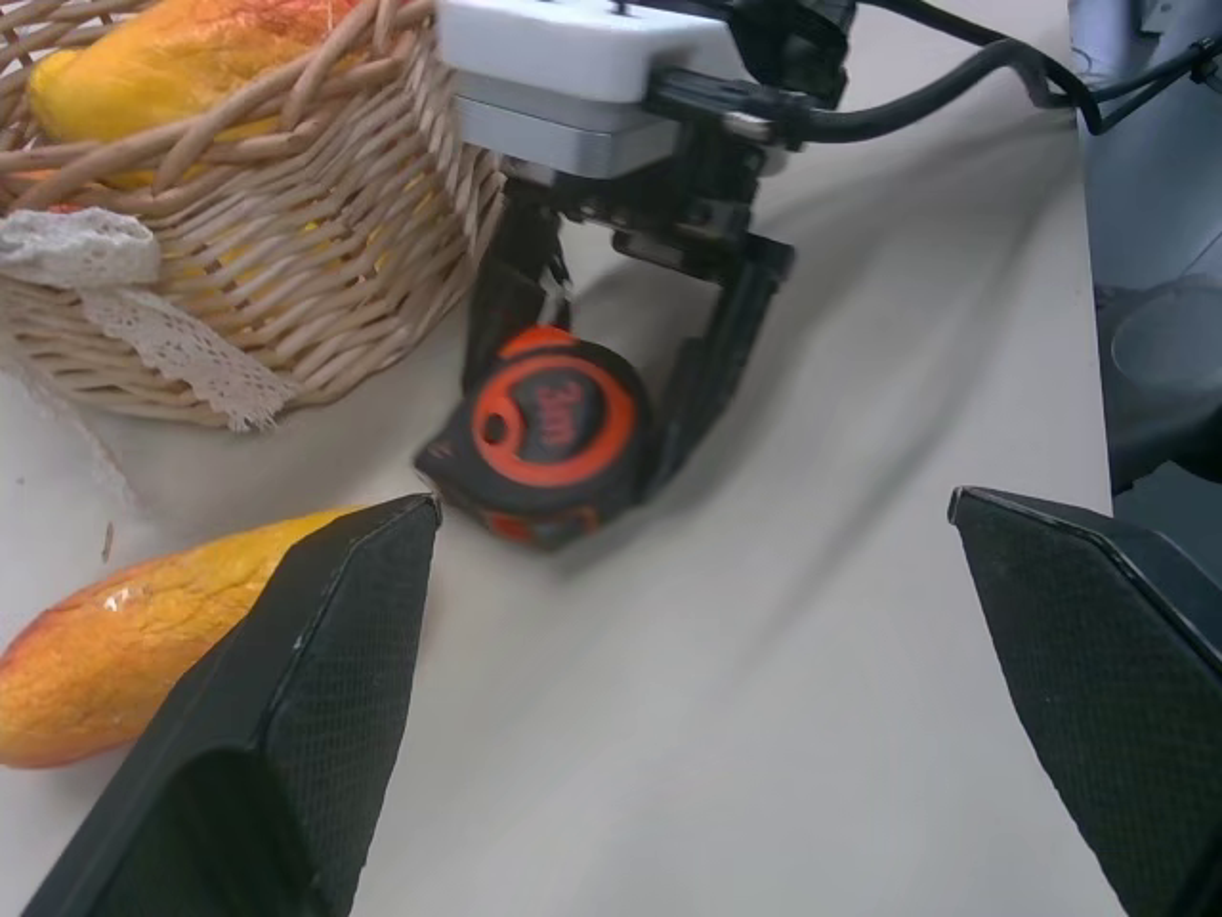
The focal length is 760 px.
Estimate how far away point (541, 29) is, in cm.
14.1
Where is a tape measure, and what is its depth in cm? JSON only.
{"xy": [541, 449], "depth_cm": 21.1}
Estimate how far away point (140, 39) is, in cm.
21.5
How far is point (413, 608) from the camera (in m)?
0.09
